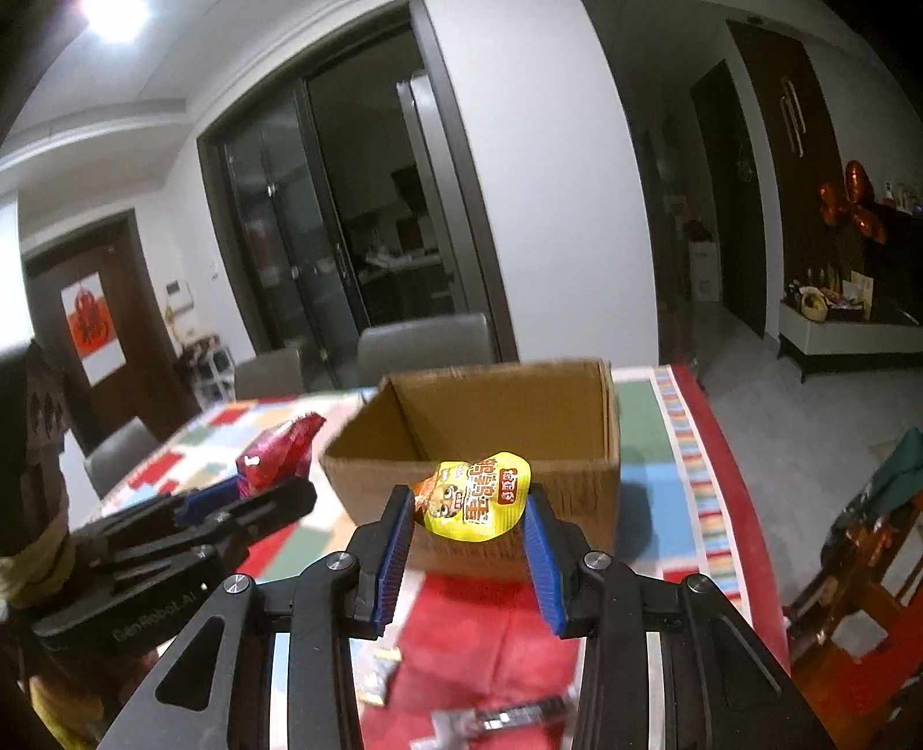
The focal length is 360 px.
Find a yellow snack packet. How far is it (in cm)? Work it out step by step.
Position in the image: (476, 496)
Opposite edges: (420, 509), (529, 490)
Span in the image = √((529 − 420)² + (509 − 490)²) = 111 px
Physical span ≈ 3.8 cm
Depth = focal length × physical span ÷ span in the image = 360 × 3.8 ÷ 111 = 12.3 cm
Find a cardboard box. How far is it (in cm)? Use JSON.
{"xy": [507, 404], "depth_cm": 36.1}
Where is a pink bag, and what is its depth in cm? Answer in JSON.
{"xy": [282, 453], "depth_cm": 14.0}
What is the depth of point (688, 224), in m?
2.680
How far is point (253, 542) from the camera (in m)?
0.112
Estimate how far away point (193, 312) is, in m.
1.899
